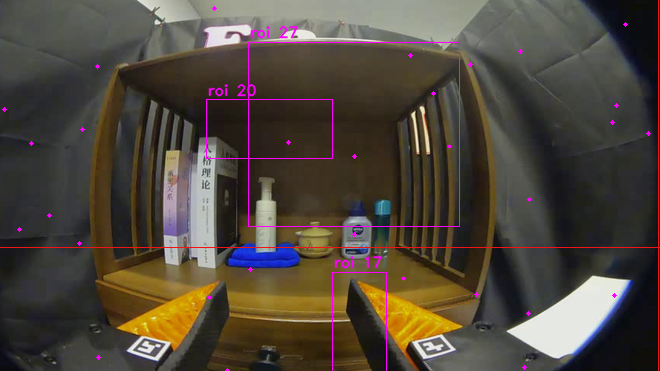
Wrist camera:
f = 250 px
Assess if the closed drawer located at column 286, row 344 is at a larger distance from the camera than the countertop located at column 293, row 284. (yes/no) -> no
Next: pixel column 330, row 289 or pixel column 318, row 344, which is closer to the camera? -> pixel column 318, row 344
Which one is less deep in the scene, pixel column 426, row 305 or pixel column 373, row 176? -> pixel column 426, row 305
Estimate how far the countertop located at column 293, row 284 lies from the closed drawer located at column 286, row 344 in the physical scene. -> 120 millimetres
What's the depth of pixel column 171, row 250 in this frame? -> 368 millimetres
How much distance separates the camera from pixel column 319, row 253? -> 501 millimetres
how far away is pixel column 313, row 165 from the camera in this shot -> 612 millimetres
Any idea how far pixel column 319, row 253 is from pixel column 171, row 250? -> 290 millimetres
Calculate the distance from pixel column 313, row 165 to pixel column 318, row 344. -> 460 millimetres
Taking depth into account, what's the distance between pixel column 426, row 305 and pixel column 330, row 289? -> 140 millimetres
